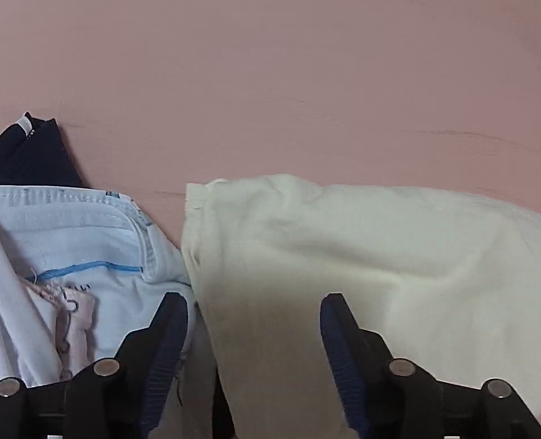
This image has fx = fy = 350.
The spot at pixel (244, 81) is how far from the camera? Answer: The depth is 199 millimetres.
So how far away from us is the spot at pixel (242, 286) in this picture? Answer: Roughly 152 millimetres from the viewpoint.
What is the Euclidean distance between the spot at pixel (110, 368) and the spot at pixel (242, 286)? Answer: I'd say 85 millimetres.
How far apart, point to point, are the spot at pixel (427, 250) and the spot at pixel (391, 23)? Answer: approx 194 millimetres
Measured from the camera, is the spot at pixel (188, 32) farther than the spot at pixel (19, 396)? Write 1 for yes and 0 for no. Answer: 1
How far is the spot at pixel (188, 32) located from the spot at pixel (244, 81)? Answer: Around 58 millimetres, point to point.
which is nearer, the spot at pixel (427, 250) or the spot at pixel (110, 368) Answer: Closer: the spot at pixel (110, 368)
